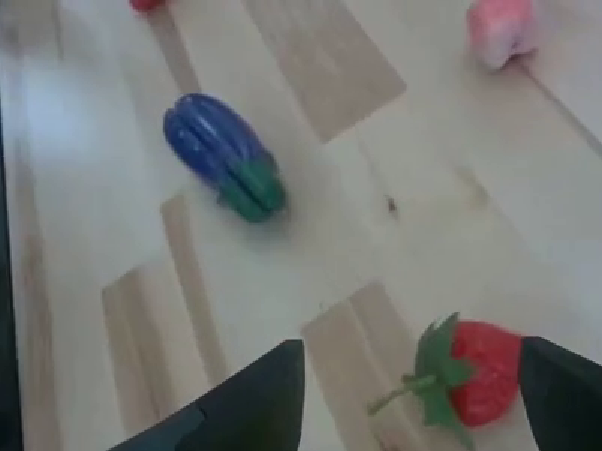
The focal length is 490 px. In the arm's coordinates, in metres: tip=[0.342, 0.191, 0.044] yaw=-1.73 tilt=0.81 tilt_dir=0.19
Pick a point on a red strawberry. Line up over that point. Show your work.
Red strawberry: at (469, 376)
Spot straight below the gripper: (449, 384)
Gap right in the image ≈ 0.006 m
Gap up in the image ≈ 0.001 m
Image right, in the arm's axes = (cos(yaw), sin(yaw)) = (cos(-1.73), sin(-1.73)) = (-0.159, -0.987)
Image up, in the arm's axes = (-sin(yaw), cos(yaw)) = (0.987, -0.159)
Move = gap right × image right + gap up × image up = 0.006 × (-0.159, -0.987) + 0.001 × (0.987, -0.159) = (0.000, -0.006) m
Target = tip + move = (0.342, 0.191) + (0.000, -0.006) = (0.342, 0.185) m
Distance to move = √(0.000² + (-0.006)²) = 0.006 m
Lined up already (within 0.02 m)? 0.006 < 0.02, so yes
